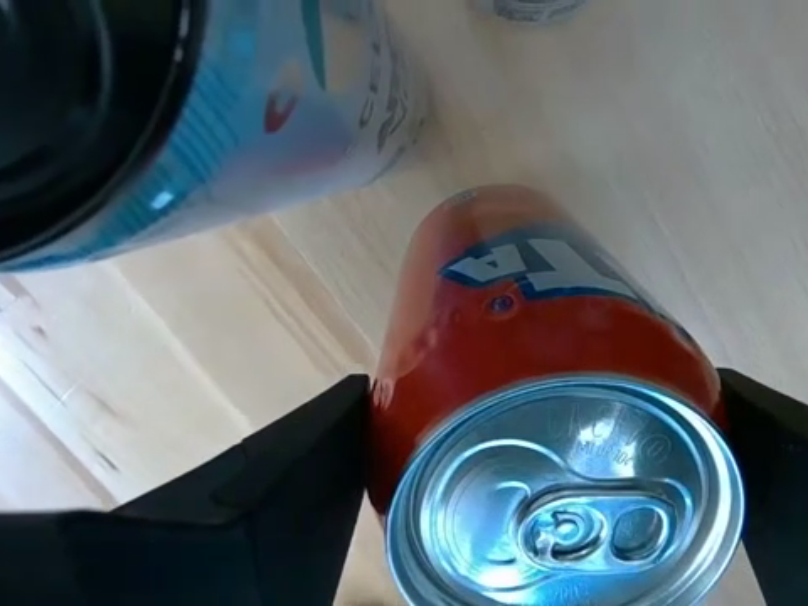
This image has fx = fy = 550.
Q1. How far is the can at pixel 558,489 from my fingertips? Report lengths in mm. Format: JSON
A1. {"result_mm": 30}

